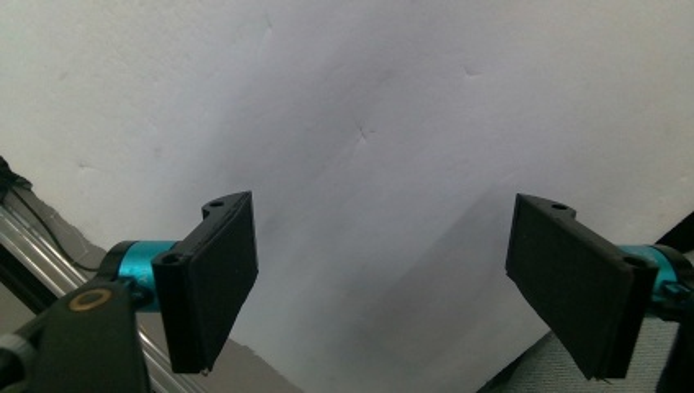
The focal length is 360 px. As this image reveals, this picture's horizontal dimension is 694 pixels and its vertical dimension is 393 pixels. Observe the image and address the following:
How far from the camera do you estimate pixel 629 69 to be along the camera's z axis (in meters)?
0.109

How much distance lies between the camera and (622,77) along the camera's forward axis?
0.109 meters

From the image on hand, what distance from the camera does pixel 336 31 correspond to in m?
0.118

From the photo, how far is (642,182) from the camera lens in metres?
0.114

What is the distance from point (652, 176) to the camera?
0.373 feet

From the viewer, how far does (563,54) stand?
0.362 feet
